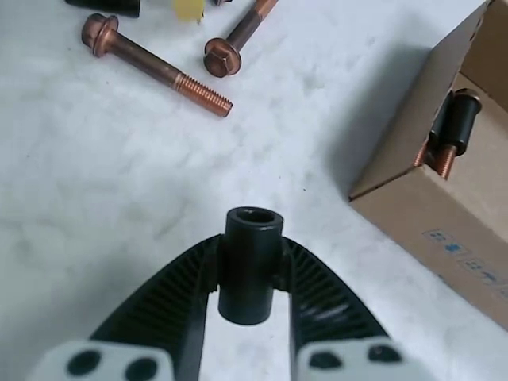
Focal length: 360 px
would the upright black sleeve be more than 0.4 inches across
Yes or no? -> Yes.
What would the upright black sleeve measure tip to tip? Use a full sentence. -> The overall length of the upright black sleeve works out to 1.6 inches.
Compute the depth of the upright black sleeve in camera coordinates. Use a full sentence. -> In this image, the depth of the upright black sleeve is roughly 4.4 inches.
